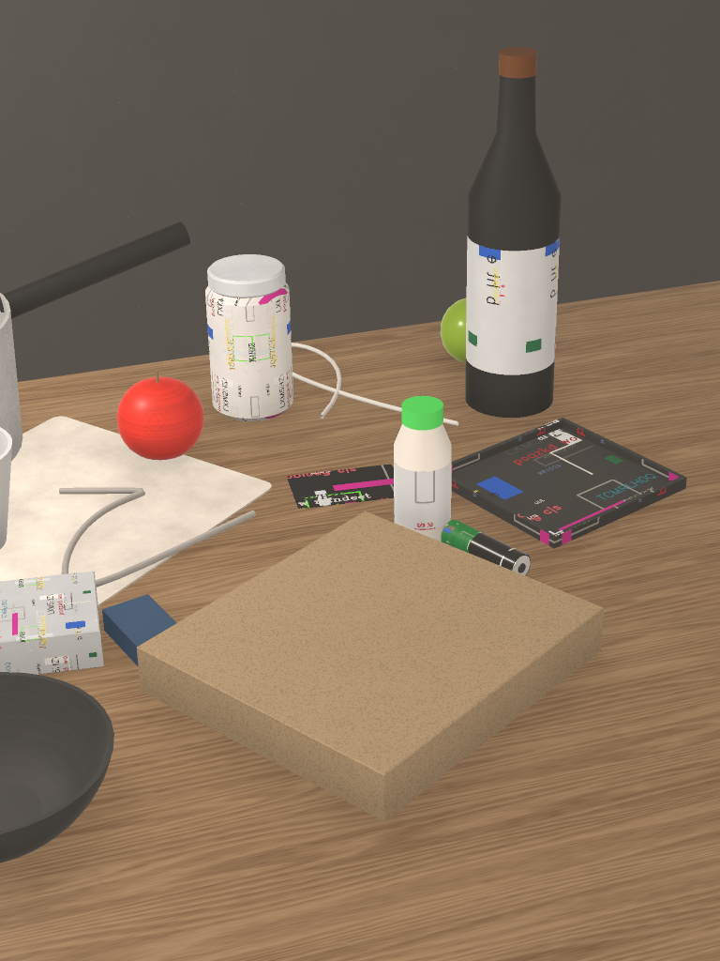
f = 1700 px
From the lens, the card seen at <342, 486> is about 1.34m away.
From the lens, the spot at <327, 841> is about 0.97m away.
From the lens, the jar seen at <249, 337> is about 1.40m away.
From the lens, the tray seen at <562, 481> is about 1.33m away.
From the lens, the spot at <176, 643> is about 1.09m away.
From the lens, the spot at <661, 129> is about 1.94m away.
